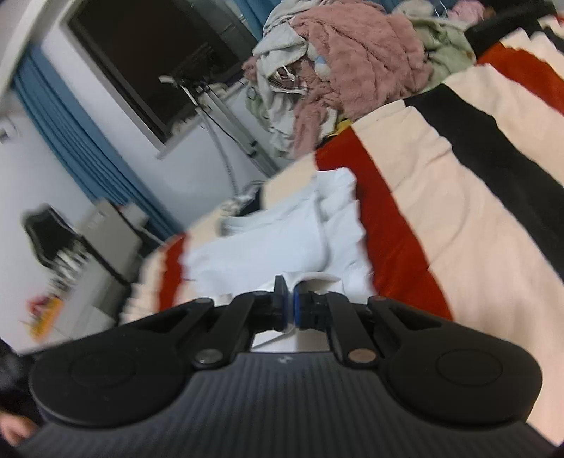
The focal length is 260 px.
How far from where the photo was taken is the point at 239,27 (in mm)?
1297

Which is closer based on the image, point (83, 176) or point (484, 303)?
point (484, 303)

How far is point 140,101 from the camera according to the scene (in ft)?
4.939

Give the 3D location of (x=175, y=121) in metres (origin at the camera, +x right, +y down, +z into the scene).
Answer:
(-0.775, -0.676, 1.627)

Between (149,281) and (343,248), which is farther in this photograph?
(149,281)

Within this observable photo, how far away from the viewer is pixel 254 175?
5.333 feet

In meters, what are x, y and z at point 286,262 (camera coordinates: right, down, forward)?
(0.000, 0.051, 0.297)

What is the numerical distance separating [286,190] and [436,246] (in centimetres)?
27.5

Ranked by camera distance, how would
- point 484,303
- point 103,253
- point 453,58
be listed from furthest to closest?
point 103,253, point 453,58, point 484,303

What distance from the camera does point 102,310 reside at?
1.108 m

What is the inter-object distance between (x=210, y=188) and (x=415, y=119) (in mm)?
1631

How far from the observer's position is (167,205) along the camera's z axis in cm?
189.3

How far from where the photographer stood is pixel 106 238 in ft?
3.799

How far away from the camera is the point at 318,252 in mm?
287

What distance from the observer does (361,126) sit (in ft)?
1.434

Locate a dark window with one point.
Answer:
(151, 70)

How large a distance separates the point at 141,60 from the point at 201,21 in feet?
1.621

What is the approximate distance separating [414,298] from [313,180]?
23.5 centimetres
